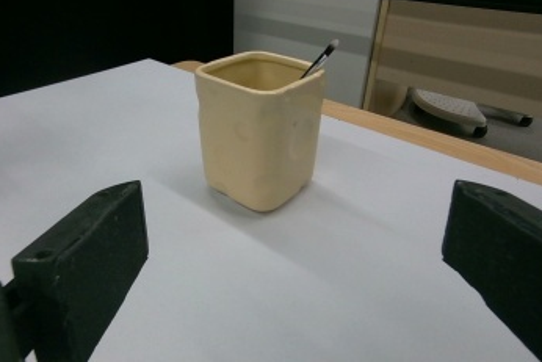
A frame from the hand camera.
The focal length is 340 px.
The estimated width of the cup is 0.097 m.
From one end to the other, the cup is roughly 0.138 m.
Measured point to point, the thin black paintbrush at pixel (320, 58) and the cup at pixel (260, 104) are 0.069 m apart.
By my estimate, the cup is 0.224 m from the camera.
